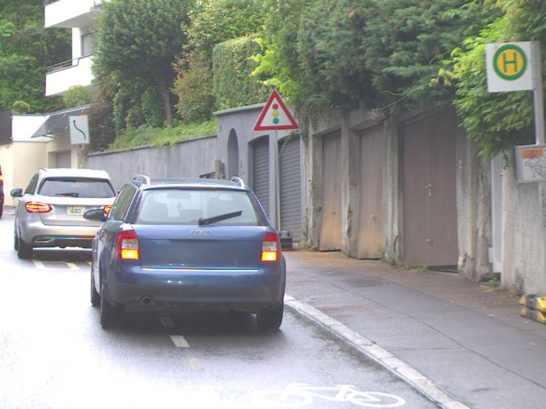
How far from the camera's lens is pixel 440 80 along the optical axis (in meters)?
21.5

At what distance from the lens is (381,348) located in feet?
52.5

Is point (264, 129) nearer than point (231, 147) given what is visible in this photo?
Yes

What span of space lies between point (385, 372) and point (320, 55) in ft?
41.8

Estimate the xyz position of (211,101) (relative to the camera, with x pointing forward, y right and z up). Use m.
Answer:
(48.92, -1.62, 2.70)

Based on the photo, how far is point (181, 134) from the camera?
49467 millimetres

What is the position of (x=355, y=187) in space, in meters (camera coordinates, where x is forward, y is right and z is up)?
(31.44, 1.40, 0.28)

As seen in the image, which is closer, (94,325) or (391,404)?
(391,404)

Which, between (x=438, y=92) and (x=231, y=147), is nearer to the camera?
(x=438, y=92)

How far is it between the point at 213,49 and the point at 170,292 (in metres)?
33.4

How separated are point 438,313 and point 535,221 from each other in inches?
68.8

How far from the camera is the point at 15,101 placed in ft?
262

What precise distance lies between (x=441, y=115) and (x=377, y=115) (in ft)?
12.6

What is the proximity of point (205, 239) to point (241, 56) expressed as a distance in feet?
95.6

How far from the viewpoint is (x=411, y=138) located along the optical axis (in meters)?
26.8

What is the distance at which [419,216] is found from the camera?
26.6 meters

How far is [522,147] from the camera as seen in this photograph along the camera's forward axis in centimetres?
1980

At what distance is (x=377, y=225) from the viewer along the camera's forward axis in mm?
29748

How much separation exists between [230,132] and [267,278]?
85.1 ft

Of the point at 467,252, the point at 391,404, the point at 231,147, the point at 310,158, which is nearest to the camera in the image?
the point at 391,404

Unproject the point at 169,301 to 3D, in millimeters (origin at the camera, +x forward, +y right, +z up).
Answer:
(16708, -932, -867)

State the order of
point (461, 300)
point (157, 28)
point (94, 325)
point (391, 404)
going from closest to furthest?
point (391, 404)
point (94, 325)
point (461, 300)
point (157, 28)

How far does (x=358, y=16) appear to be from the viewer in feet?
77.4
